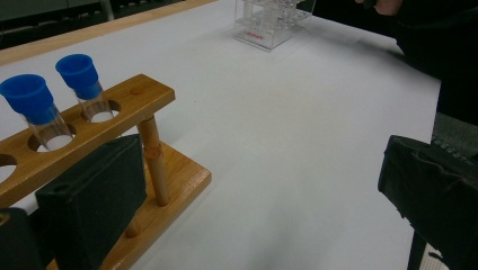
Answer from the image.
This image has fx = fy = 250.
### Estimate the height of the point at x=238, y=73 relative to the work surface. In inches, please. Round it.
approx. 0 inches

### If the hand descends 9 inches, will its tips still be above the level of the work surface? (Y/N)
N

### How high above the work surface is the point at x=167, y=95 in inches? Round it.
approx. 3 inches

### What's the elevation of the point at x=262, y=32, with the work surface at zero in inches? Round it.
approx. 1 inch

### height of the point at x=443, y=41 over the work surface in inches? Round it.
approx. 2 inches

